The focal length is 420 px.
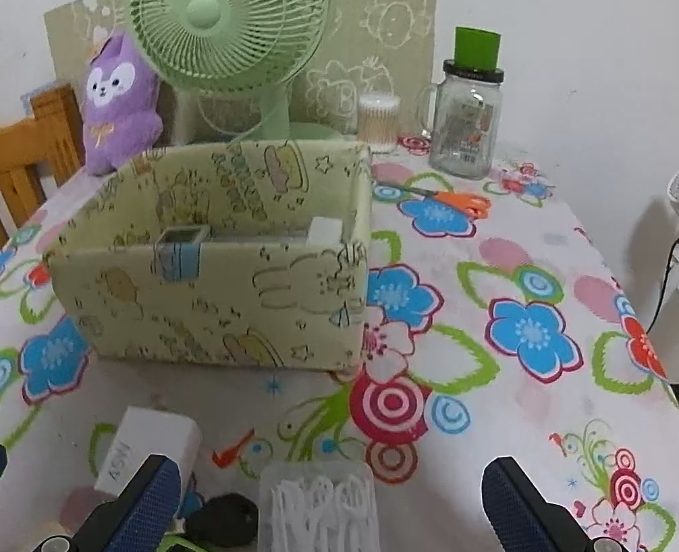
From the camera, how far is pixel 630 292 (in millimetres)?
766

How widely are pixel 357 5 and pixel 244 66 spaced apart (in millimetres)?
246

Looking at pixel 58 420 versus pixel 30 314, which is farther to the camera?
pixel 30 314

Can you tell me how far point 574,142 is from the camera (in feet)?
1.93

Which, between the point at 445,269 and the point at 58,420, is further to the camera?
the point at 445,269

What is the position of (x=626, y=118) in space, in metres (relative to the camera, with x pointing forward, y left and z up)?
(0.544, -0.477, 0.290)

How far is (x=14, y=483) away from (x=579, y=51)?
81.6 centimetres

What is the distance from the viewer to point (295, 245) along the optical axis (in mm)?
202

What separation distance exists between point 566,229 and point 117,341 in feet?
1.47

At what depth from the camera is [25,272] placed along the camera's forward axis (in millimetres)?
366

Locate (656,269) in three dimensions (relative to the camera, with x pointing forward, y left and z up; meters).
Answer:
(0.720, -0.692, 0.048)

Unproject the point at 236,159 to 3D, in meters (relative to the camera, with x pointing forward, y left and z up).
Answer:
(0.326, 0.083, 0.098)

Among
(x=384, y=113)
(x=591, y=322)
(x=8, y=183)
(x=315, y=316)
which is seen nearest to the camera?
(x=315, y=316)

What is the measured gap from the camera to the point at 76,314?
23.8 centimetres

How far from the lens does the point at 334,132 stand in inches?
21.68

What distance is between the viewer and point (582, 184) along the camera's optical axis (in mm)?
633

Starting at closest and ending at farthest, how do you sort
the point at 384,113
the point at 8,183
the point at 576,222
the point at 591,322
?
1. the point at 591,322
2. the point at 576,222
3. the point at 384,113
4. the point at 8,183

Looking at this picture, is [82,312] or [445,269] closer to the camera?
[82,312]

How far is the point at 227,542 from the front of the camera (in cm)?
17.0

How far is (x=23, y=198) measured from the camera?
0.63 meters

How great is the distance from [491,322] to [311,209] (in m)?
0.17

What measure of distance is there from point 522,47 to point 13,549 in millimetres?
774

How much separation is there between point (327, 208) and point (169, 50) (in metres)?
0.24
